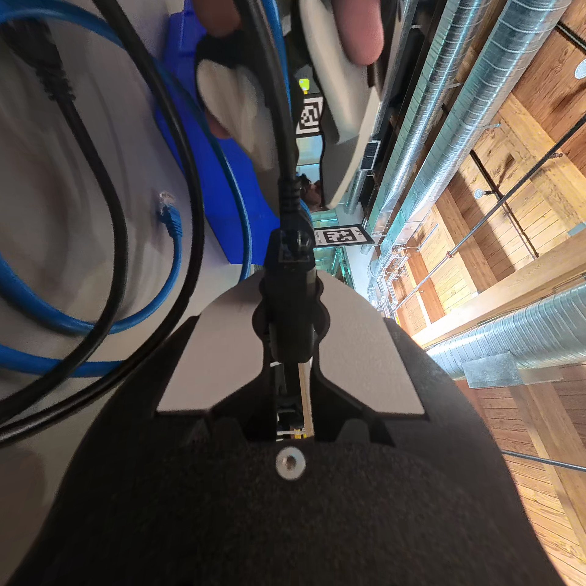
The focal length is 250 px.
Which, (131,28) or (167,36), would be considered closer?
(131,28)

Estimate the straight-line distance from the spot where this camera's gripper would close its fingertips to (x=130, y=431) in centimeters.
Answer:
10.2

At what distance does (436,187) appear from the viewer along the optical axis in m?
3.336

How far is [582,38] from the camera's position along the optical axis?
6.759ft

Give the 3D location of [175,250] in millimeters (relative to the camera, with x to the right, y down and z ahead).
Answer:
(-92, -34, 193)

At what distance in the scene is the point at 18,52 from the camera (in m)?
0.098

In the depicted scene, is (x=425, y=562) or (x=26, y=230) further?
(x=26, y=230)

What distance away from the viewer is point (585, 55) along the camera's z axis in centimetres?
204.0

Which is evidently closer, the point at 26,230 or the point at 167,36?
the point at 26,230

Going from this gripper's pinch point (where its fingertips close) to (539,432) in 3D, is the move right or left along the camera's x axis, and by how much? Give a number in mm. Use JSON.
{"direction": "right", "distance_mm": 2446}

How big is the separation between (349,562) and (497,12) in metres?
4.384

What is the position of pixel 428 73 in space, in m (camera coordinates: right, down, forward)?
(1.590, -2.586, 2.895)

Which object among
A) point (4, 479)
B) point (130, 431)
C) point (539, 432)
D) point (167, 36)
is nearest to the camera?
point (130, 431)

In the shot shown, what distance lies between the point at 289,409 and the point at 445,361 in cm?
299.0

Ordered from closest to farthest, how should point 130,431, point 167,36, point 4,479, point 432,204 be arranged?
point 130,431 → point 4,479 → point 167,36 → point 432,204

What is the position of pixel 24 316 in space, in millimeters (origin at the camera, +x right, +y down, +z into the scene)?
(-100, 9, 92)

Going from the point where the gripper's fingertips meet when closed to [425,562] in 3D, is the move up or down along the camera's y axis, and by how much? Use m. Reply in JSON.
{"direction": "down", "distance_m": 0.052}

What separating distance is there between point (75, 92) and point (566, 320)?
246.3 centimetres

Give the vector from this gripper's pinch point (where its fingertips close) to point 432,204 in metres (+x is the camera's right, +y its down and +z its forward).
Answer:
(2.087, -1.303, 3.523)

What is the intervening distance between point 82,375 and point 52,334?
2.2 centimetres

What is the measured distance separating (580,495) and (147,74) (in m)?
3.911

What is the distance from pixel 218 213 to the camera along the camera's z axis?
13.02 inches

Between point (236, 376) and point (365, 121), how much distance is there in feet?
0.393

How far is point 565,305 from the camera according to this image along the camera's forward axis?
163.6 centimetres

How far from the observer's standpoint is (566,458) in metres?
2.340

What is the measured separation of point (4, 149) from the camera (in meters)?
0.092

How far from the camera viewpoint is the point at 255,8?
0.061m
